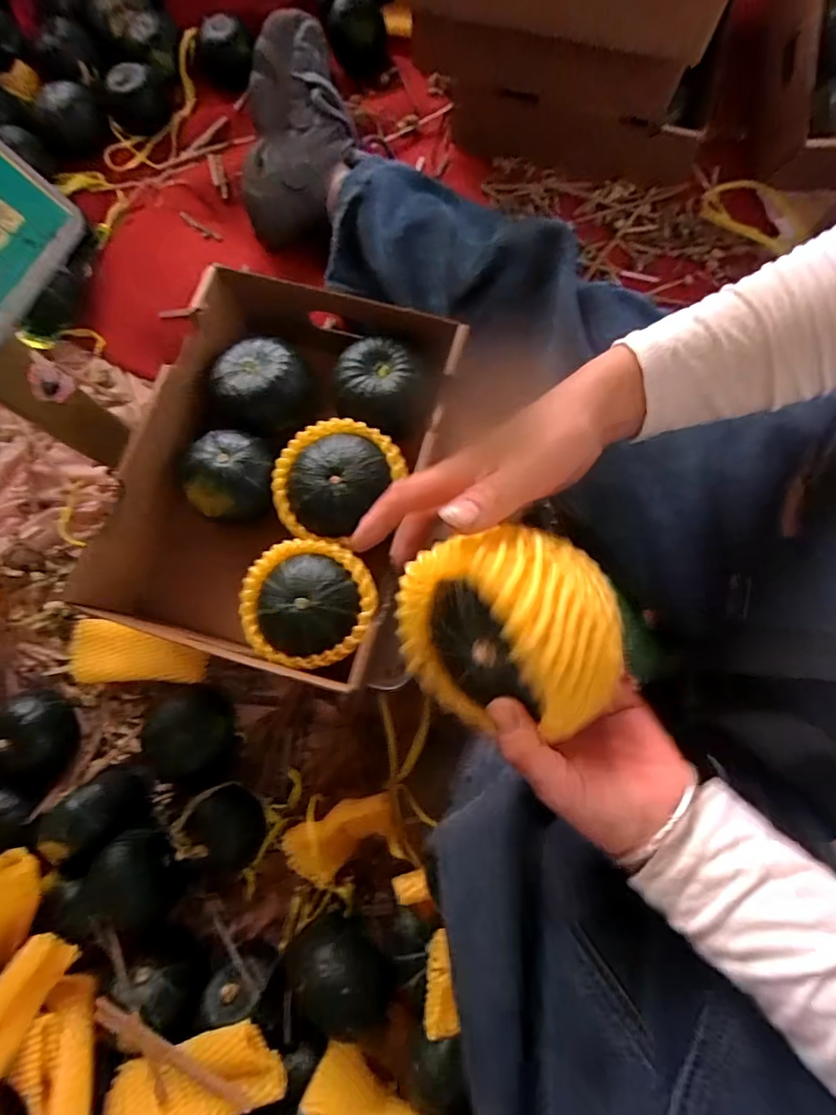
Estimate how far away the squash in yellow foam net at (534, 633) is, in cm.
27.0
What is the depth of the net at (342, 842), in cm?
48.3
